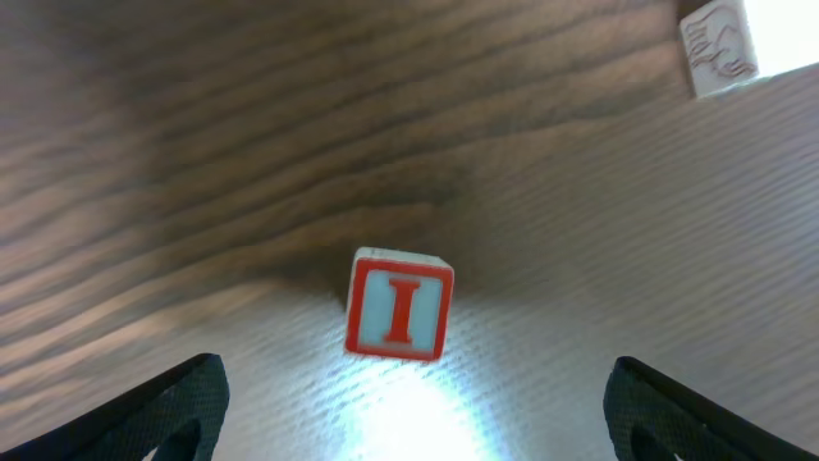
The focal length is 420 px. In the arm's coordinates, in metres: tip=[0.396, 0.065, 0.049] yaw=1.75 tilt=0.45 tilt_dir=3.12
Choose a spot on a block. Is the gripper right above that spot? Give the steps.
Block: at (402, 281)
Going straight down, the gripper lands at: (399, 342)
Gap right in the image ≈ 0.000 m
Gap up in the image ≈ 0.019 m
Image right, in the arm's axes = (cos(yaw), sin(yaw)) = (cos(1.75), sin(1.75)) = (-0.178, 0.984)
Image up, in the arm's axes = (-sin(yaw), cos(yaw)) = (-0.984, -0.178)
Move = gap right × image right + gap up × image up = 0.000 × (-0.178, 0.984) + 0.019 × (-0.984, -0.178) = (-0.019, -0.003) m
Goal = tip + move = (0.396, 0.065) + (-0.019, -0.003) = (0.377, 0.062) m
Distance to move = √((-0.019)² + (-0.003)²) = 0.019 m
Lined up (within 0.02 m)? 0.019 < 0.02, so yes
